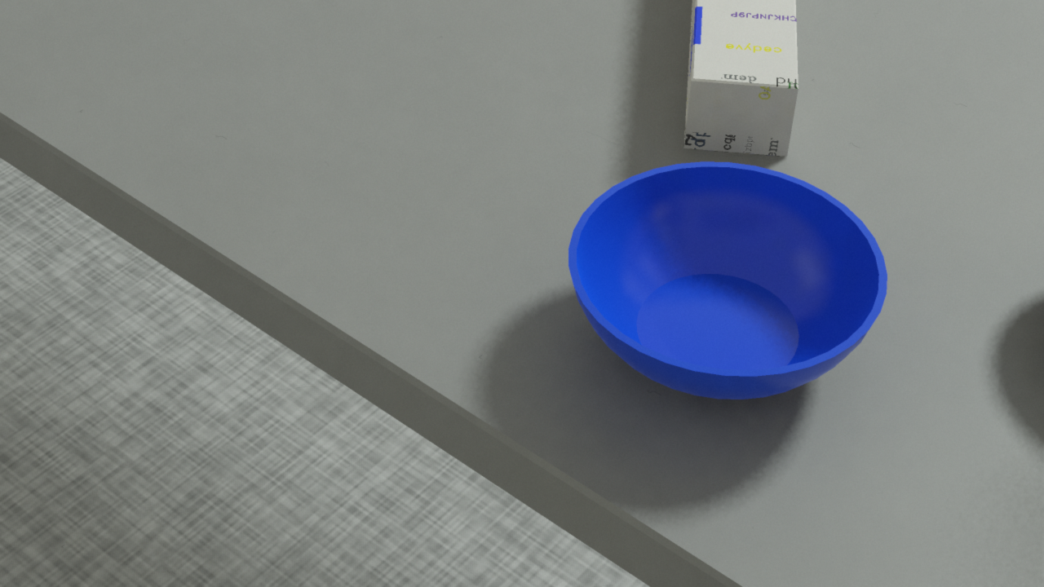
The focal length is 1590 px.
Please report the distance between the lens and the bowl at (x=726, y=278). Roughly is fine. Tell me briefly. About 624 mm from the camera.
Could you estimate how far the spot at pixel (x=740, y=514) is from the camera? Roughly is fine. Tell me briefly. Somewhere near 543 mm.
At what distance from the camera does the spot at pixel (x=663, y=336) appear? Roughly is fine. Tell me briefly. 600 mm, roughly.
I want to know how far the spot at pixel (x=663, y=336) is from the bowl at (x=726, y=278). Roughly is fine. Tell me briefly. I'd say 42 mm.
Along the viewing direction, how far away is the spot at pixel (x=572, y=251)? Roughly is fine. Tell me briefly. Roughly 582 mm.
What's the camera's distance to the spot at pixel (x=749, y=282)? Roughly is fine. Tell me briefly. Approximately 622 mm.
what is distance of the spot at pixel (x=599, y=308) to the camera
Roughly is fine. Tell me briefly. About 591 mm from the camera.
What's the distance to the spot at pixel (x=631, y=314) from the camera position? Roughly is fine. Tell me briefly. That's 606 mm.
